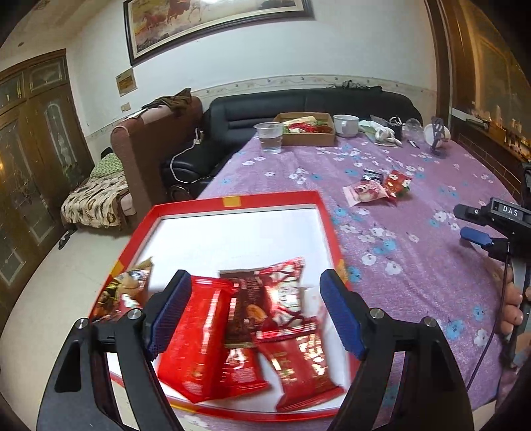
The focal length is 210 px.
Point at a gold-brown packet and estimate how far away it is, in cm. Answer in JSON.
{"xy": [122, 291], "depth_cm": 15.1}
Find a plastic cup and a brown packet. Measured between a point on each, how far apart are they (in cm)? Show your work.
Plastic cup: at (269, 138), depth ≈ 49.4 cm
Brown packet: at (245, 311), depth ≈ 15.0 cm
Difference in the image plane ≈ 28.1 cm
Depth difference = 49.4 − 15.0 = 34.4 cm
Straight-line distance = √(difference in the image plane² + depth difference²) = √(28.1² + 34.4²) = 44.4 cm
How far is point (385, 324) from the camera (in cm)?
6.1
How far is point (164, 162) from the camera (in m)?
1.291
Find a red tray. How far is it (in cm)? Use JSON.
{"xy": [275, 198], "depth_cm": 28.9}
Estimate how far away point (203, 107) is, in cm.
175.8
